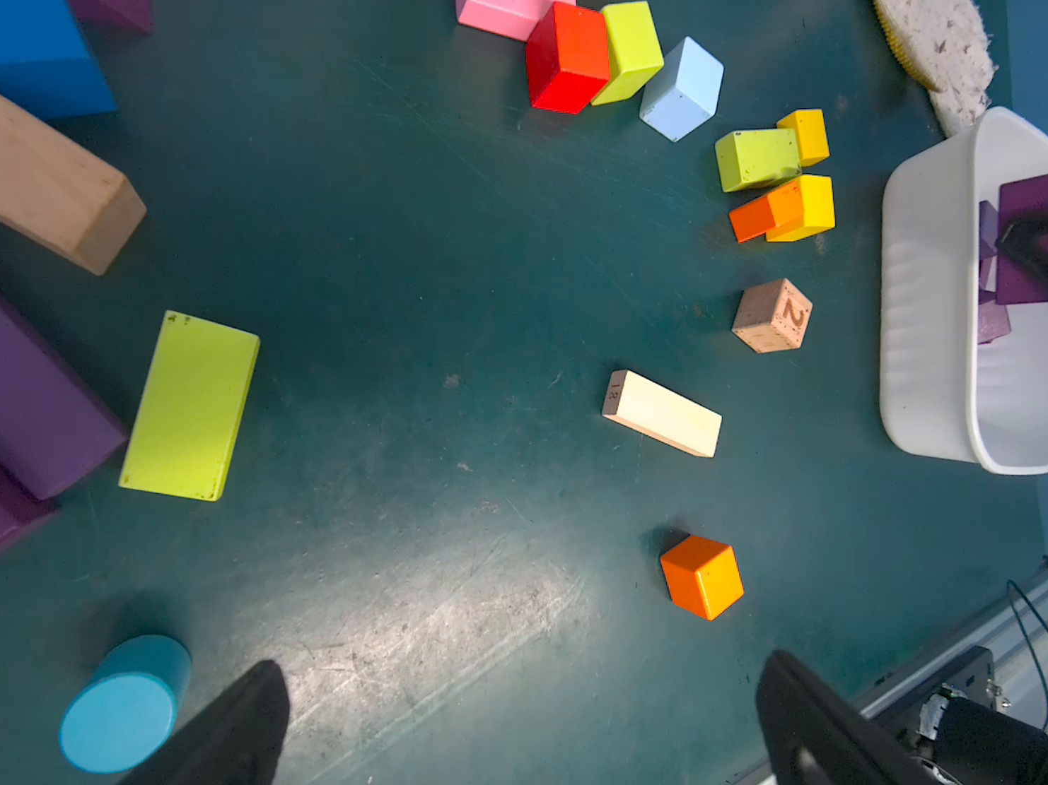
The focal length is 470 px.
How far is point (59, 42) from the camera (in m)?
0.143
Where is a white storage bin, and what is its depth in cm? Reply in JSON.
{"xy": [969, 392], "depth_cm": 31.5}
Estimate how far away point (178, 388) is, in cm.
16.8
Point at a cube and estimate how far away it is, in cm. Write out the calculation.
Position in the image: (701, 569)
Opposite edges: (668, 588), (737, 567)
Size in pixels = √((737 - 668)² + (588 - 567)²) = 72 px
True size ≈ 3.9 cm
Distance = focal length · true size / size in pixels = 470 · 3.9 / 72 = 25.5 cm
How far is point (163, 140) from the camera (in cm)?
17.8
